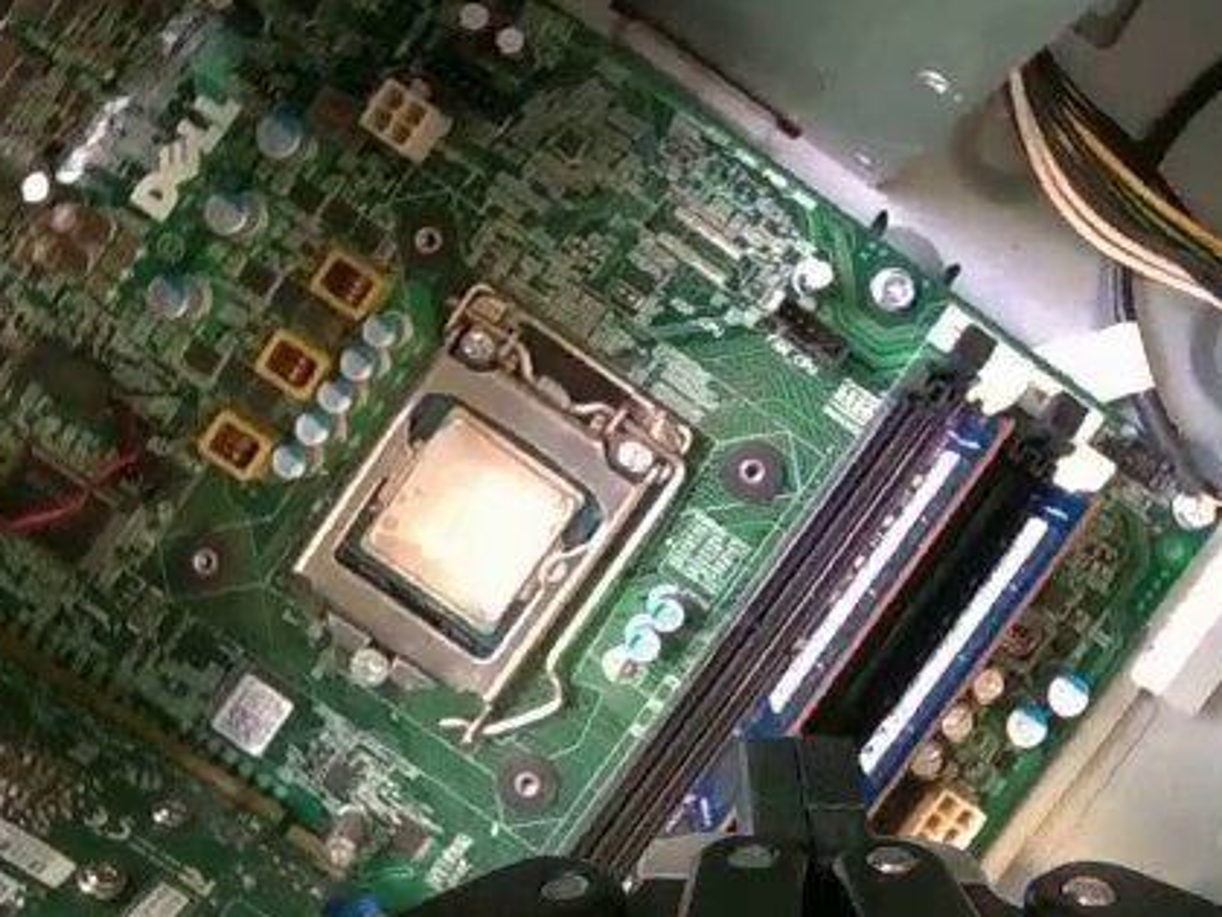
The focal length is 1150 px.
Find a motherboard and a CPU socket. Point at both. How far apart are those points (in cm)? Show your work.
Motherboard: at (400, 443), depth ~ 21.5 cm
CPU socket: at (522, 473), depth ~ 21.4 cm
Difference in the image plane ~ 2.4 cm
Depth difference = 21.5 - 21.4 = 0.1 cm
Distance = sqrt(difference in the image plane**2 + depth difference**2) = sqrt(2.4**2 + 0.1**2) = 2.4 cm
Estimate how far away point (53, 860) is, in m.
0.173
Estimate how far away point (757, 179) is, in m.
0.216
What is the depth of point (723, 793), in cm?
21.1
